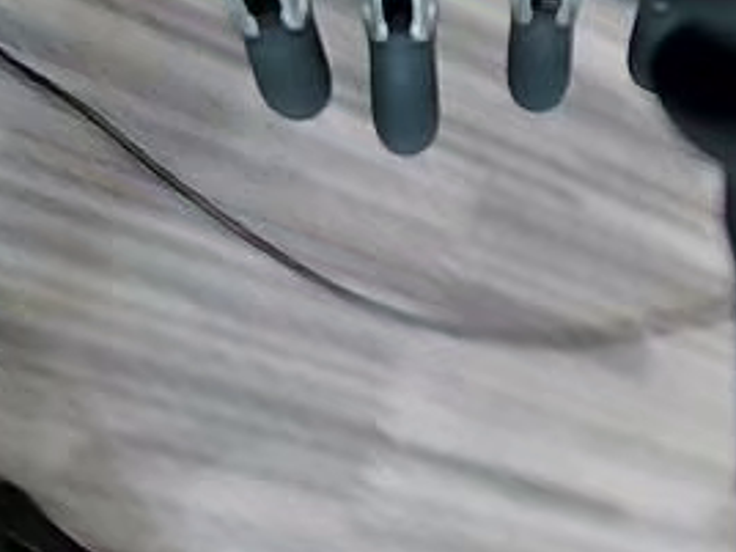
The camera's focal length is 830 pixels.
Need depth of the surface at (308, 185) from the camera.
About 58.6 centimetres
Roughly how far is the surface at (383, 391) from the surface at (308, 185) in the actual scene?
About 15.5 centimetres
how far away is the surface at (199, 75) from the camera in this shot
About 56.5 centimetres
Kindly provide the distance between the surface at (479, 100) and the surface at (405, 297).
About 15.4 centimetres
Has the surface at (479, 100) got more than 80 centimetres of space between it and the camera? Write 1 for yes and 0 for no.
0
